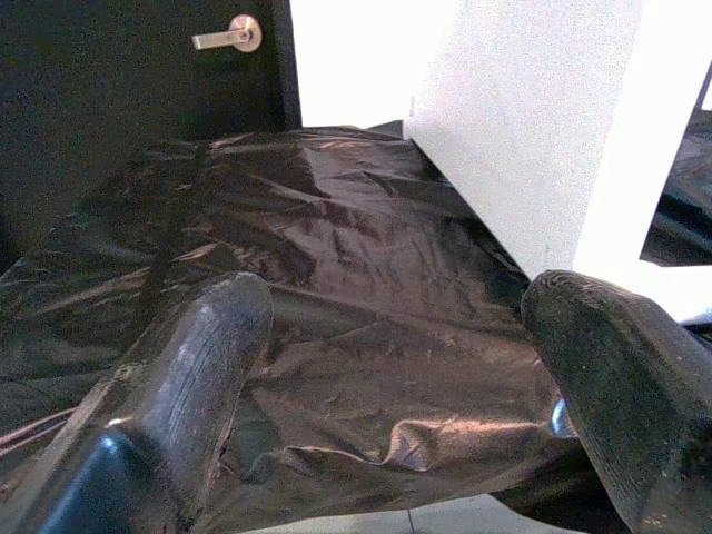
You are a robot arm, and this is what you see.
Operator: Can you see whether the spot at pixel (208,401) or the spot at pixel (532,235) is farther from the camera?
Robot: The spot at pixel (532,235)
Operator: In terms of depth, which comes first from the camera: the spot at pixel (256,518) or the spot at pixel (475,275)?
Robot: The spot at pixel (256,518)
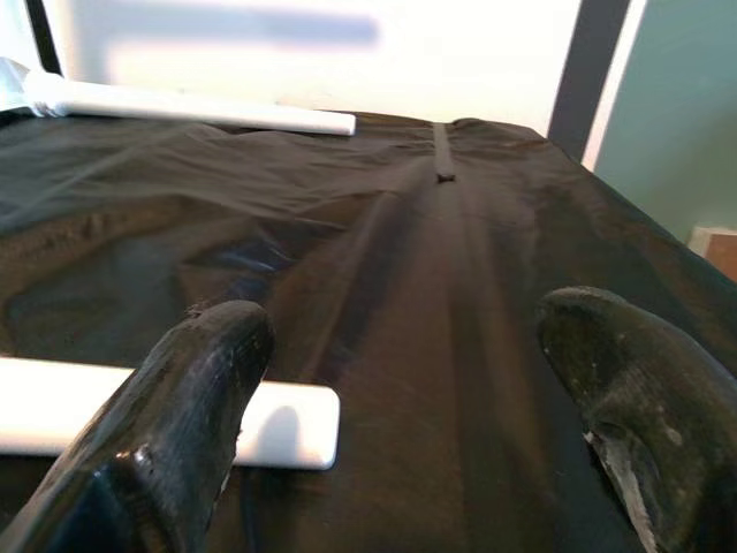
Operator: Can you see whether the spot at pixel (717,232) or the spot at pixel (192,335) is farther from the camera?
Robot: The spot at pixel (717,232)
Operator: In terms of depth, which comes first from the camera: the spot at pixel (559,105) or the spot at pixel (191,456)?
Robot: The spot at pixel (191,456)
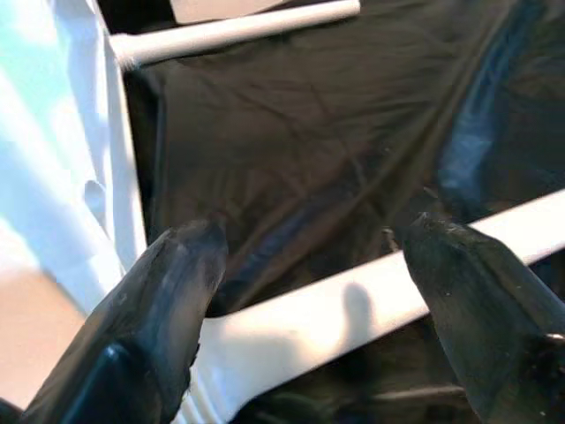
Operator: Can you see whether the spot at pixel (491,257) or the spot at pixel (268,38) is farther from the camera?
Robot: The spot at pixel (268,38)
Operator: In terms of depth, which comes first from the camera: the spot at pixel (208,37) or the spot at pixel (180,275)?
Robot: The spot at pixel (180,275)
